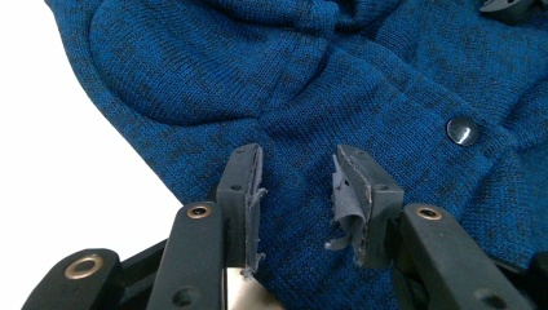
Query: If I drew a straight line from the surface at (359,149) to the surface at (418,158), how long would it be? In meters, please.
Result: 0.02
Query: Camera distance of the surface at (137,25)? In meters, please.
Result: 0.10
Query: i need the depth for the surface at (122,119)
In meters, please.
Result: 0.10
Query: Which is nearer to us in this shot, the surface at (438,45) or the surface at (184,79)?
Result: surface at (184,79)
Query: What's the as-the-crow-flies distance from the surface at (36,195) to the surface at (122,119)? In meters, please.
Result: 0.05
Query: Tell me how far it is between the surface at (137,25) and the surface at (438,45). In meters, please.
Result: 0.12
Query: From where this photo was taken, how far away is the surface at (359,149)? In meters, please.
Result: 0.10
